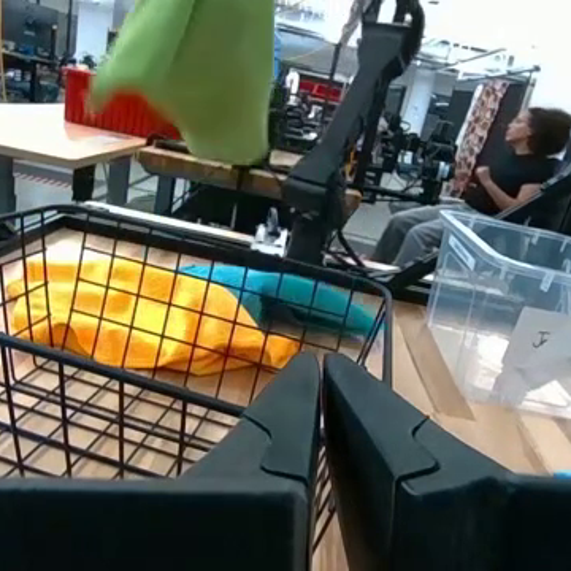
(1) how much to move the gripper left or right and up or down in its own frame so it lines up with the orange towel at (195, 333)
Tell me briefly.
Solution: Move 82 mm to the left and 132 mm down.
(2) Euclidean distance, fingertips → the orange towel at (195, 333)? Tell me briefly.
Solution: My estimate: 346 mm.
